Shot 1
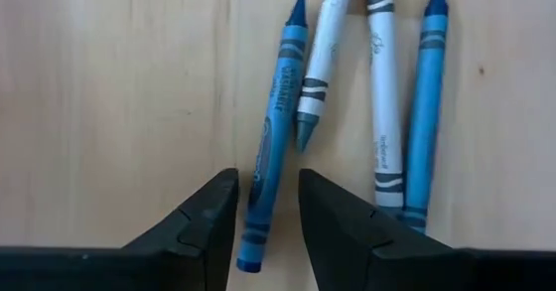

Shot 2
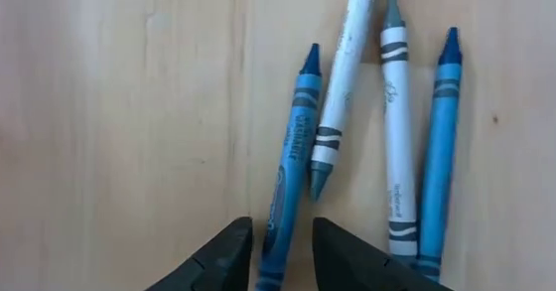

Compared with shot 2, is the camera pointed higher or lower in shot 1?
Lower.
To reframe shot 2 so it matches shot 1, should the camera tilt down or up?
Down.
